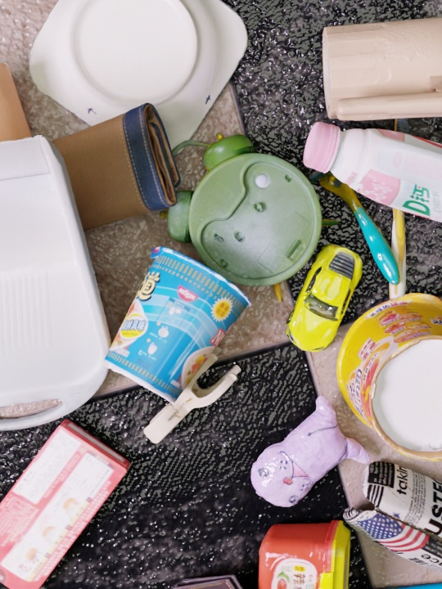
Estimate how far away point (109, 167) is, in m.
0.641
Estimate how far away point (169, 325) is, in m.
0.598
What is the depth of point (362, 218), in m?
0.688
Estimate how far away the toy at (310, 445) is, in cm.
70.8
